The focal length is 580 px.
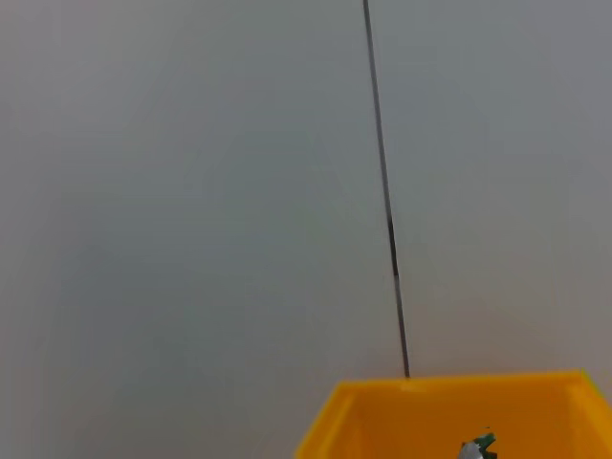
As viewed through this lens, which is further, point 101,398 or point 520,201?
point 101,398

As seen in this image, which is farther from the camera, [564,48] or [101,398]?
[101,398]

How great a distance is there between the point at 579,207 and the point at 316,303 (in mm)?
188

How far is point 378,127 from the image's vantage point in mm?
405

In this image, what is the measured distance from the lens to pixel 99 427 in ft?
1.49

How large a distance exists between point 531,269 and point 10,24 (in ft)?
1.41

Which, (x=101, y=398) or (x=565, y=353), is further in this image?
(x=101, y=398)

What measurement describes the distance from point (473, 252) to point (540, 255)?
0.04 metres

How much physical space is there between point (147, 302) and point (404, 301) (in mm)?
191

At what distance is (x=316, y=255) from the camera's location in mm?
415

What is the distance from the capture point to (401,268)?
409 mm

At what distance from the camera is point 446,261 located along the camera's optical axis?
0.40 meters

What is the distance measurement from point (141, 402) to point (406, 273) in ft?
0.73

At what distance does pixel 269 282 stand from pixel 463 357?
0.15 metres

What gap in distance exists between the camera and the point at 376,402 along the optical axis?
15.86 inches

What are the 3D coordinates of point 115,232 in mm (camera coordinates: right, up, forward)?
(-149, -1, 439)

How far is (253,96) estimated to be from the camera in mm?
417

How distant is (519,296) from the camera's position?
39.4 centimetres

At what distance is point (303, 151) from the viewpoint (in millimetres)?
413

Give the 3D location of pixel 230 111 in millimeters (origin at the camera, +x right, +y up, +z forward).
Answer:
(-59, 87, 420)

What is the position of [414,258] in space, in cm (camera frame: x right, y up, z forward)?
(7.2, -2.0, 40.8)
